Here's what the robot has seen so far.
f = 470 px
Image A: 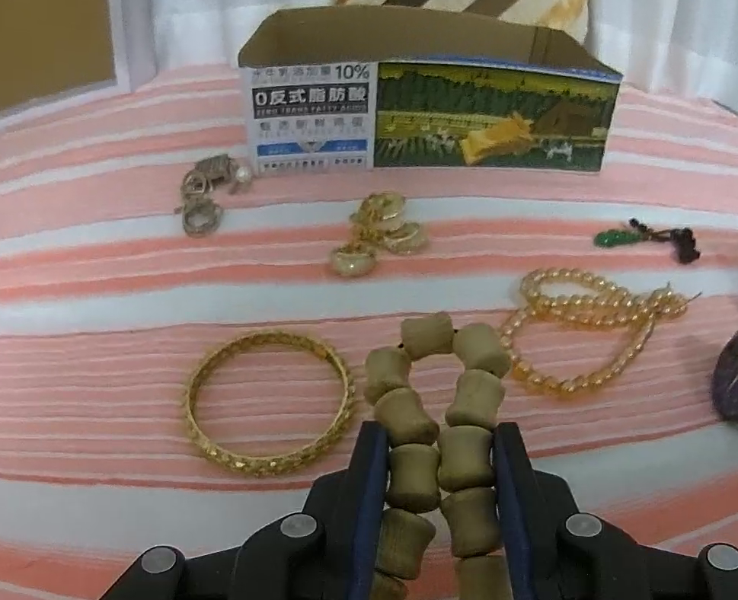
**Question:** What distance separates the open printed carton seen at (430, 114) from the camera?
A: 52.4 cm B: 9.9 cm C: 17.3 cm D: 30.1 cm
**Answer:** D

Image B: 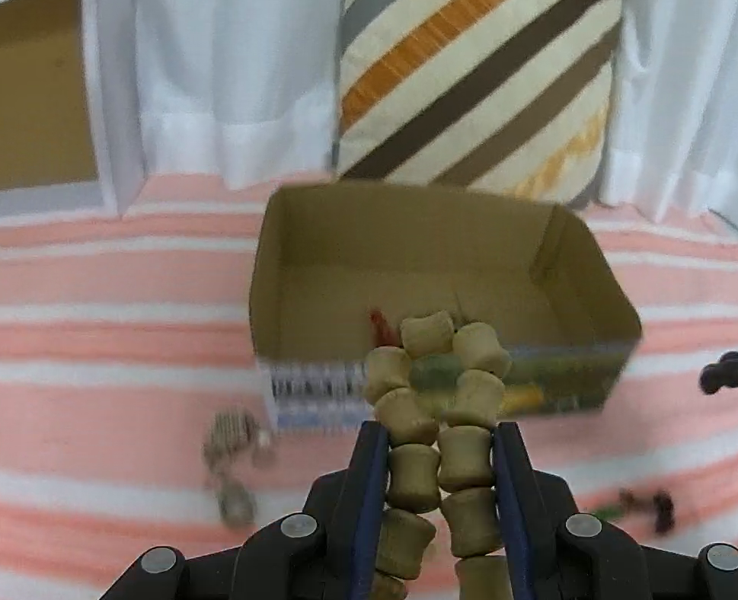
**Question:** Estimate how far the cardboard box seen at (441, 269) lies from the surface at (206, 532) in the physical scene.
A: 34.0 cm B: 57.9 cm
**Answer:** A

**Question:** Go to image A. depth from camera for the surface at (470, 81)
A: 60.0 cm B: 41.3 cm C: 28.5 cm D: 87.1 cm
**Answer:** C

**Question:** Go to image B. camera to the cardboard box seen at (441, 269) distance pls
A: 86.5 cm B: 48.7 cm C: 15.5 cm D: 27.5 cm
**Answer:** B

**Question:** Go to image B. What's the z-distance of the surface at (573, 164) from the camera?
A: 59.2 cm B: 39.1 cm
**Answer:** A

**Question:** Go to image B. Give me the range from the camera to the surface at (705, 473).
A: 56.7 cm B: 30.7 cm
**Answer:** B

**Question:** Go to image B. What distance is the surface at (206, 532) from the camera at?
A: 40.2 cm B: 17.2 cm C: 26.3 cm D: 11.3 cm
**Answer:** C

